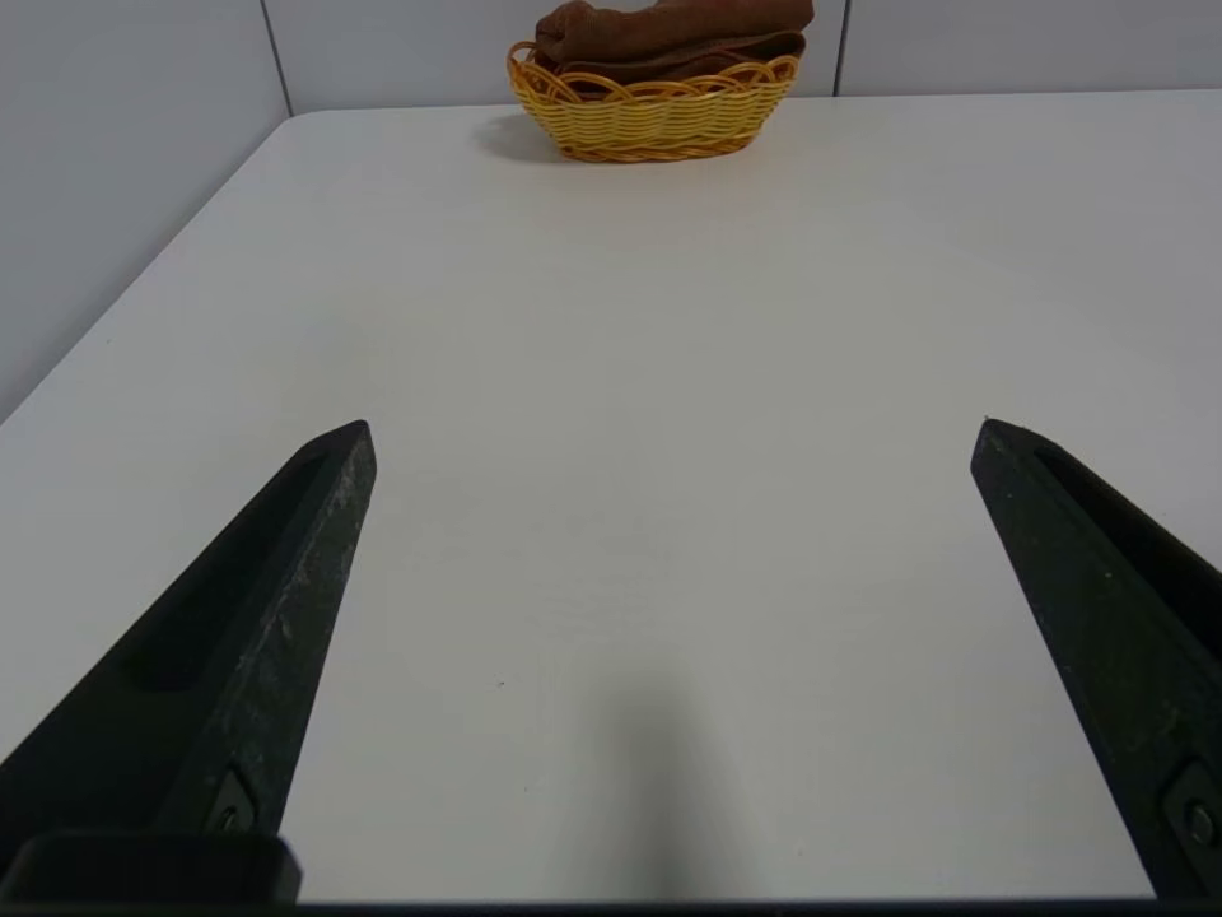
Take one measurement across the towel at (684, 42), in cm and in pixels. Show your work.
Real size ≈ 15.6 cm
Edge pixels: (535, 42), (803, 42)
Size in the image = 803 − 535 = 268 px
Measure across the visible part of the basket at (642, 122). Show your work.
Real size ≈ 14.9 cm
Edge pixels: (519, 99), (770, 113)
Size in the image = √((770 − 519)² + (113 − 99)²) = 251 px
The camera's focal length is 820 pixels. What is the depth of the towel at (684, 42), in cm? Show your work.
Depth = focal length × real size ÷ size in the image = 820 × 15.6 ÷ 268 = 47.7 cm
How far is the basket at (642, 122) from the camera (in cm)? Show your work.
Depth = focal length × real size ÷ size in the image = 820 × 14.9 ÷ 251 = 48.7 cm
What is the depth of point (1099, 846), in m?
0.18
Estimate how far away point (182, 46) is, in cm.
46.7
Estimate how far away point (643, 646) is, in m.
0.23
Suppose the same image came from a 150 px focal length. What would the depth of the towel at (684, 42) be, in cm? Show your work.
Depth = focal length × real size ÷ size in the image = 150 × 15.6 ÷ 268 = 8.7 cm
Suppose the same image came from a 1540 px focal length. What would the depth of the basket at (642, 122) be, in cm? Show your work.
Depth = focal length × real size ÷ size in the image = 1540 × 14.9 ÷ 251 = 91.4 cm
